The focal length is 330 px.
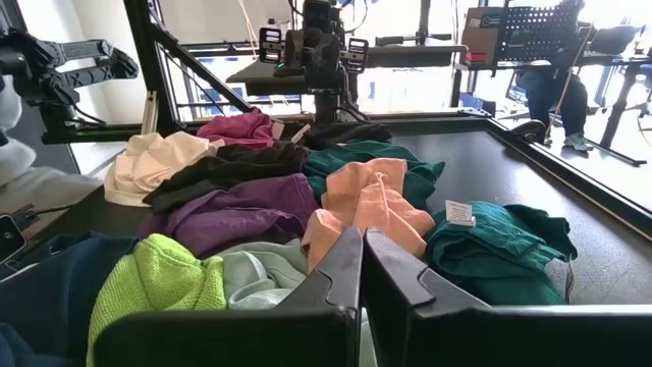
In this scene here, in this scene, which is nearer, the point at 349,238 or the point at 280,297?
the point at 349,238

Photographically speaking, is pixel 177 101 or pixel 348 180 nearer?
pixel 348 180

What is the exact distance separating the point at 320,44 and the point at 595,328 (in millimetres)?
546

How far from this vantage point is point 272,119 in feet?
2.364

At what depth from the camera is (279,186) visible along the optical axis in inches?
15.99

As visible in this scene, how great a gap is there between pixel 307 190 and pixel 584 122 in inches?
118.19

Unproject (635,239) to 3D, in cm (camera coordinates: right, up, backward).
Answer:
(33.5, -5.9, -35.9)

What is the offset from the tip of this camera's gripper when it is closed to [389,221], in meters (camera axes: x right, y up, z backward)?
(0.050, -0.019, -0.225)

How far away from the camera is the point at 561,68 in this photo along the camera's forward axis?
2148 mm

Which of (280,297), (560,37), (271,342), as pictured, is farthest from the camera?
(560,37)

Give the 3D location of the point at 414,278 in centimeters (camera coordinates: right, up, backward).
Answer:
(1.8, -2.0, -6.9)

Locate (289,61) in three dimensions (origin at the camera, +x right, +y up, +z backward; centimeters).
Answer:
(-6.6, 20.3, -54.6)

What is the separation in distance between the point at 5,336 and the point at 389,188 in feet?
1.125

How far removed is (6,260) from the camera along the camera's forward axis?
352 mm

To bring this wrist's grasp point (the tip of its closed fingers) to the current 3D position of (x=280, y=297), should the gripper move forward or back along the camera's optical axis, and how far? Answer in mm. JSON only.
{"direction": "forward", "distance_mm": 125}

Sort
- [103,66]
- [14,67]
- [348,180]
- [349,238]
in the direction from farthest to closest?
1. [103,66]
2. [14,67]
3. [348,180]
4. [349,238]

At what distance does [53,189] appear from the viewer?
19.65 inches

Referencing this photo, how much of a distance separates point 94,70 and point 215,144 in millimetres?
495

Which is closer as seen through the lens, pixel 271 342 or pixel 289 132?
pixel 271 342

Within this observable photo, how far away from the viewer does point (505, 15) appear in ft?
6.400

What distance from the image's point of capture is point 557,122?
2585 mm

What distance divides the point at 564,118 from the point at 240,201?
2926 millimetres

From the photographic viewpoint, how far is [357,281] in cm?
6.9

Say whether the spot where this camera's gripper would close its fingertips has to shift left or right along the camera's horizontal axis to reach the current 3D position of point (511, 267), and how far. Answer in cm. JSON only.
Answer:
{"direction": "right", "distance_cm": 13.7}

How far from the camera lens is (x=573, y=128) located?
8.457ft

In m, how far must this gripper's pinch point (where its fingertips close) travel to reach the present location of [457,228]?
0.208

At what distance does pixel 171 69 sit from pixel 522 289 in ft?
2.396
